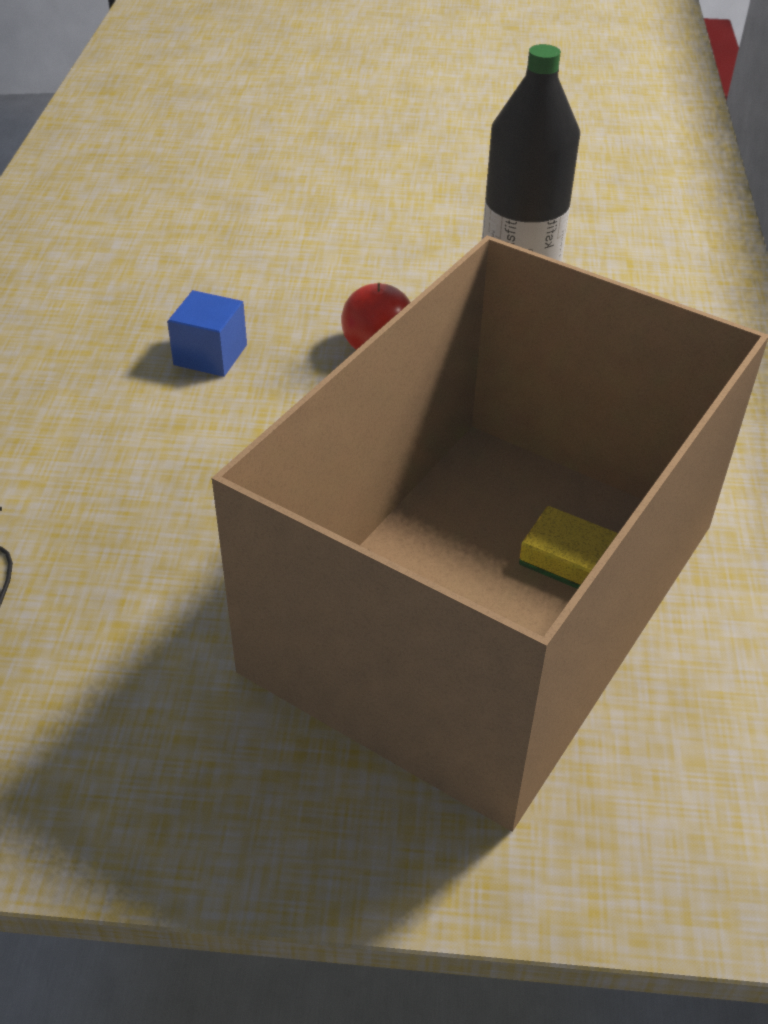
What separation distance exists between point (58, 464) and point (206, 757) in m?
0.378

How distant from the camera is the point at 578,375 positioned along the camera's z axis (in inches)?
41.10

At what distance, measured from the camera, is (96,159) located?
1.547 meters

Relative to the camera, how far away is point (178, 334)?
1.196 m

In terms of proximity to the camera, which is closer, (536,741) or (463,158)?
(536,741)

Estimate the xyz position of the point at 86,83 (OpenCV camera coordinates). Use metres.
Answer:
(-0.444, -0.640, 1.709)

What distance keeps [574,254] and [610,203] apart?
0.449ft

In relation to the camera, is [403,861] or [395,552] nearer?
[403,861]

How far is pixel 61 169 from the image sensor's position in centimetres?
152.6

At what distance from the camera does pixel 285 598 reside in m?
0.828

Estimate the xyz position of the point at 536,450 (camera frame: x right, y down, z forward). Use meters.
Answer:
(0.151, -0.061, 1.131)

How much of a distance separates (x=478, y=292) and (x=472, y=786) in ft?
1.469

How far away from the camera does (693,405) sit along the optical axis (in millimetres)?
991

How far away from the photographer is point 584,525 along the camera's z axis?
102.5 cm

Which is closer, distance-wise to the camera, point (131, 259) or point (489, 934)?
point (489, 934)

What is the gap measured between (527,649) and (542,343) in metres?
0.422

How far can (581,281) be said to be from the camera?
3.216 ft

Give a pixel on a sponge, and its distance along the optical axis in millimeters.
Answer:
(564, 546), 1006 millimeters
